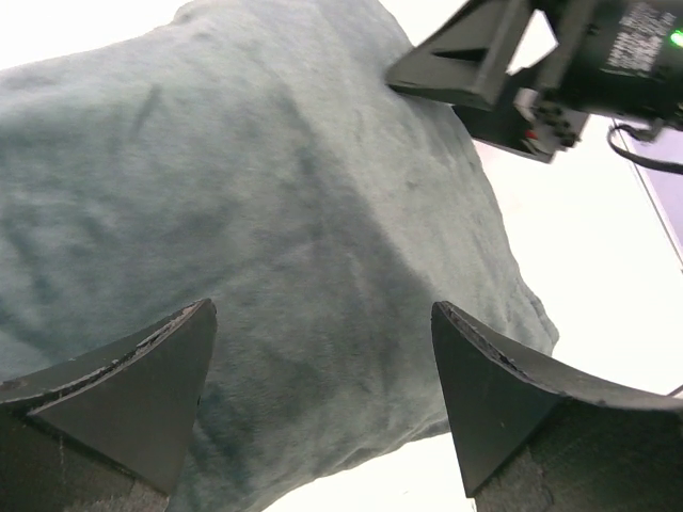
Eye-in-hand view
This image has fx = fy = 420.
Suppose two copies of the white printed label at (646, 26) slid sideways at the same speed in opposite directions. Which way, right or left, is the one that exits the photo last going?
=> left
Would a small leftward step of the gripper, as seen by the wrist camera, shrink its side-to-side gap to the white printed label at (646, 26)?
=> no
